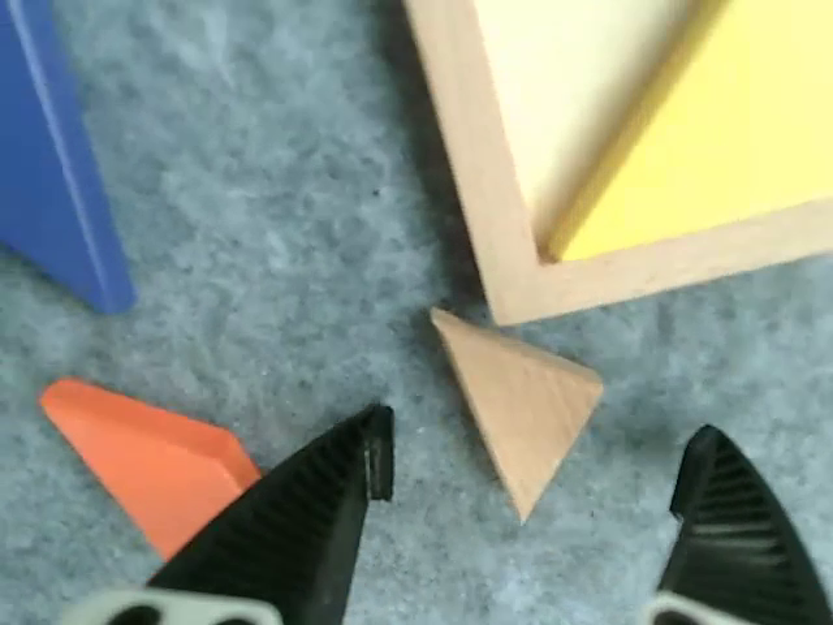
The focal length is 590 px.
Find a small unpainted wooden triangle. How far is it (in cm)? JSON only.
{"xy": [530, 397], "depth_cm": 10.7}
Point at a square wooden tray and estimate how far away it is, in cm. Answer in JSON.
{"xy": [534, 78], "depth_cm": 9.2}
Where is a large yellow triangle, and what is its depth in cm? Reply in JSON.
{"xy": [726, 137], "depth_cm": 9.0}
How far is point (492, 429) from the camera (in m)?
0.11
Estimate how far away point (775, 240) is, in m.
0.10
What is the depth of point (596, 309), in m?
0.11
